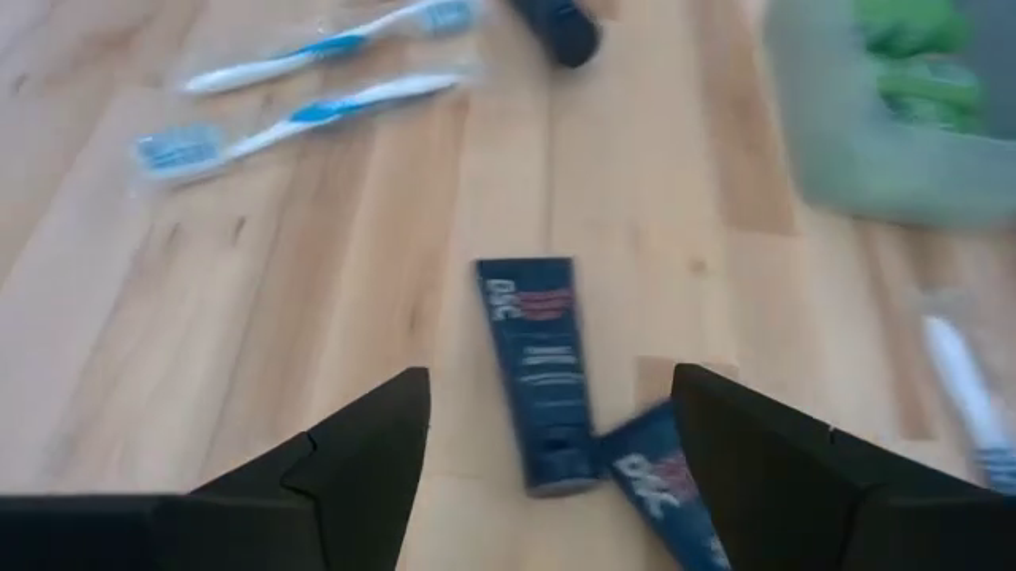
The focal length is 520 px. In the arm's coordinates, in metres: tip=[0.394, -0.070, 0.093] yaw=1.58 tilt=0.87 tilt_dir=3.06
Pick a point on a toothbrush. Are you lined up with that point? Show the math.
Toothbrush: at (181, 153)
Spot straight below the gripper: (510, 471)
Error right in the image ≈ -0.151 m
Error up in the image ≈ 0.130 m
Image right, in the arm's axes = (cos(yaw), sin(yaw)) = (cos(1.58), sin(1.58)) = (-0.009, 1.000)
Image up, in the arm's axes = (-sin(yaw), cos(yaw)) = (-1.000, -0.009)
Move = error right × image right + error up × image up = -0.151 × (-0.009, 1.000) + 0.130 × (-1.000, -0.009) = (-0.129, -0.152) m
Target = tip + move = (0.394, -0.070) + (-0.129, -0.152) = (0.265, -0.222) m
Distance to move = √((-0.129)² + (-0.152)²) = 0.199 m
Lined up (within 0.02 m)? 0.199 ≥ 0.02, so no
